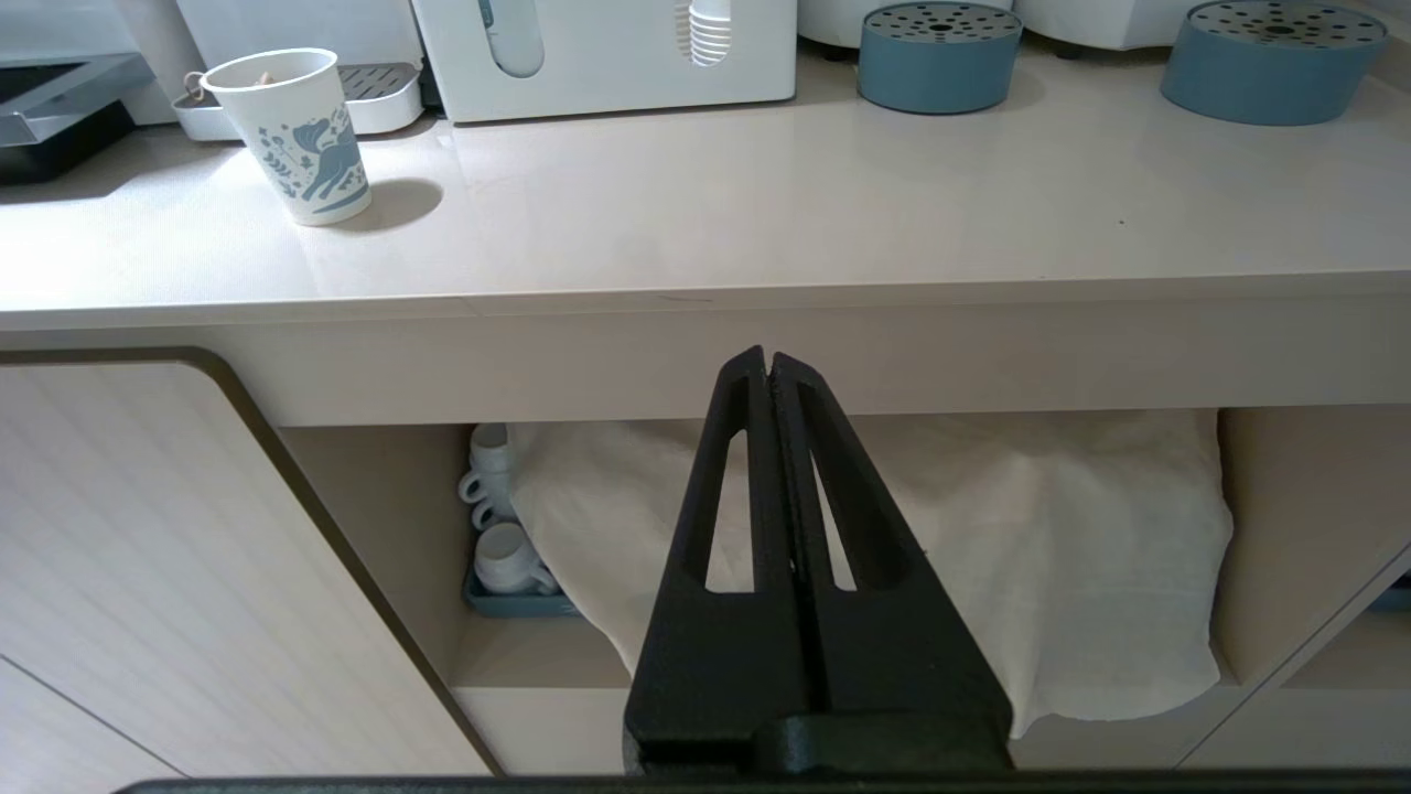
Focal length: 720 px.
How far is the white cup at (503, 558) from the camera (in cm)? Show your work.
Real size ~ 7.9 cm
Edges: (485, 530), (525, 592)
Size in the image = sqrt((525 - 485)**2 + (592 - 530)**2) = 74 px
Distance = focal length * real size / size in the image = 720 * 7.9 / 74 = 76.9 cm
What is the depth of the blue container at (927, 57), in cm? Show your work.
Real size ~ 11.1 cm
Edges: (859, 57), (1014, 57)
Size in the image = 1014 - 859 = 155 px
Distance = focal length * real size / size in the image = 720 * 11.1 / 155 = 51.6 cm
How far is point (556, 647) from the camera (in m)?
0.76
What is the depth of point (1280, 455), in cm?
63.5
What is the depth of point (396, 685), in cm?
69.9
